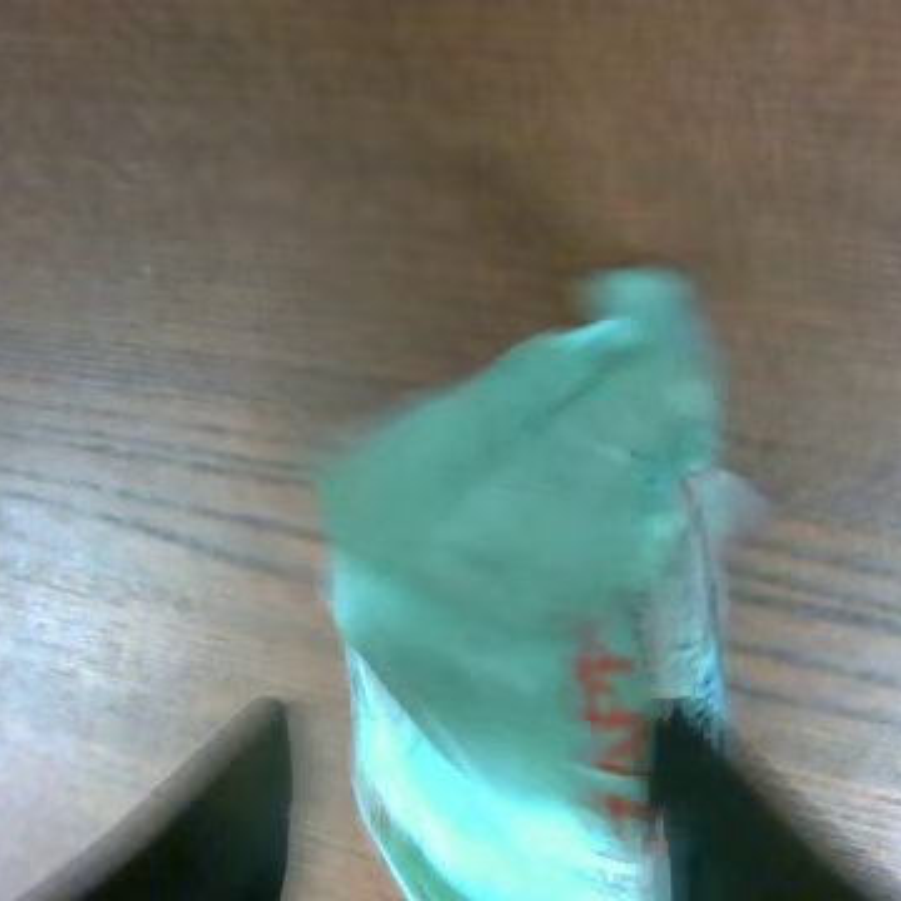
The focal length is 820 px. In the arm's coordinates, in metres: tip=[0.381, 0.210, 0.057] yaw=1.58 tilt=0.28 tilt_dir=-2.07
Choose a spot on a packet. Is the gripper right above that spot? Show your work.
Packet: at (534, 509)
Where the gripper would land: (532, 571)
Offset right in the picture ~ -0.001 m
Offset up in the picture ~ 0.009 m
Picture right, in the arm's axes = (cos(yaw), sin(yaw)) = (cos(1.58), sin(1.58)) = (-0.009, 1.000)
Picture up, in the arm's axes = (-sin(yaw), cos(yaw)) = (-1.000, -0.009)
Move = offset right * picture right + offset up * picture up = -0.001 * (-0.009, 1.000) + 0.009 * (-1.000, -0.009) = (-0.009, -0.001) m
Goal = tip + move = (0.381, 0.210) + (-0.009, -0.001) = (0.372, 0.209) m
Distance to move = sqrt((-0.009)**2 + (-0.001)**2) = 0.009 m
Lined up (within 0.02 m)? 0.009 < 0.02, so yes
